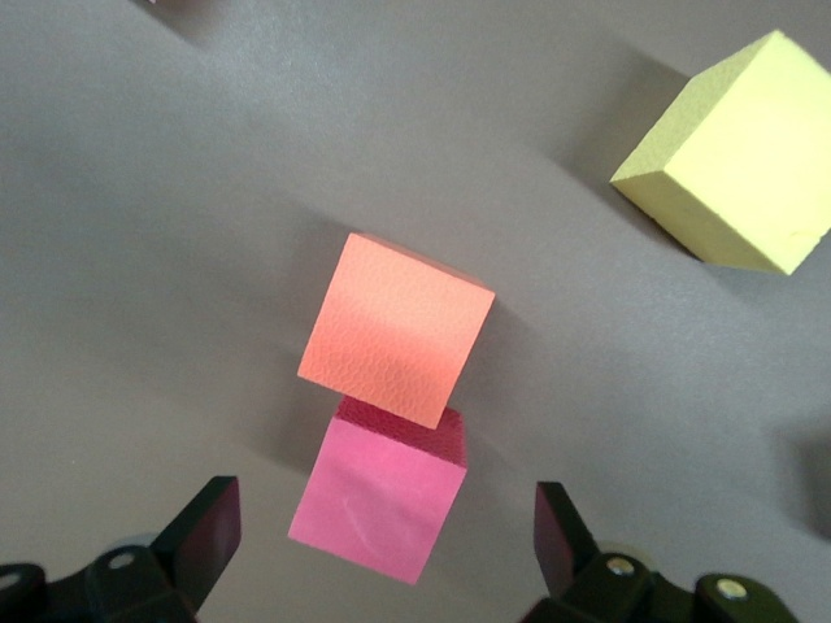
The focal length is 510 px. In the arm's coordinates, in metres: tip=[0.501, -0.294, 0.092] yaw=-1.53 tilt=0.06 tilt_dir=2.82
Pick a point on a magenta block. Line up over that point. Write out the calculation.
Magenta block: pixel (387, 474)
Spot straight below the gripper: (396, 454)
Gap right in the picture ~ -0.004 m
Gap up in the picture ~ -0.009 m
Picture right, in the arm's axes = (cos(yaw), sin(yaw)) = (cos(-1.53), sin(-1.53)) = (0.041, -0.999)
Picture up, in the arm's axes = (-sin(yaw), cos(yaw)) = (0.999, 0.041)
Move = gap right * picture right + gap up * picture up = -0.004 * (0.041, -0.999) + (-0.009) * (0.999, 0.041) = (-0.009, 0.004) m
Goal = tip + move = (0.501, -0.294) + (-0.009, 0.004) = (0.492, -0.290) m
Distance to move = sqrt((-0.009)**2 + 0.004**2) = 0.010 m
Lined up before the move (within 0.02 m)? 0.010 < 0.02, so yes
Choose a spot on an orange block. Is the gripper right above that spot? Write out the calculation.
Orange block: pixel (403, 317)
Spot straight below the gripper: (396, 454)
Gap right in the picture ~ 0.004 m
Gap up in the picture ~ 0.058 m
Picture right, in the arm's axes = (cos(yaw), sin(yaw)) = (cos(-1.53), sin(-1.53)) = (0.041, -0.999)
Picture up, in the arm's axes = (-sin(yaw), cos(yaw)) = (0.999, 0.041)
Move = gap right * picture right + gap up * picture up = 0.004 * (0.041, -0.999) + 0.058 * (0.999, 0.041) = (0.058, -0.002) m
Goal = tip + move = (0.501, -0.294) + (0.058, -0.002) = (0.559, -0.296) m
Distance to move = sqrt(0.058**2 + (-0.002)**2) = 0.058 m
Lined up (within 0.02 m)? 0.058 >= 0.02, so no
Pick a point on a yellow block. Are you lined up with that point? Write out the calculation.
Yellow block: pixel (731, 169)
Spot straight below the gripper: (396, 454)
Gap right in the picture ~ 0.126 m
Gap up in the picture ~ 0.110 m
Picture right, in the arm's axes = (cos(yaw), sin(yaw)) = (cos(-1.53), sin(-1.53)) = (0.041, -0.999)
Picture up, in the arm's axes = (-sin(yaw), cos(yaw)) = (0.999, 0.041)
Move = gap right * picture right + gap up * picture up = 0.126 * (0.041, -0.999) + 0.110 * (0.999, 0.041) = (0.115, -0.121) m
Goal = tip + move = (0.501, -0.294) + (0.115, -0.121) = (0.616, -0.415) m
Distance to move = sqrt(0.115**2 + (-0.121)**2) = 0.167 m
Lined up (within 0.02 m)? 0.167 >= 0.02, so no
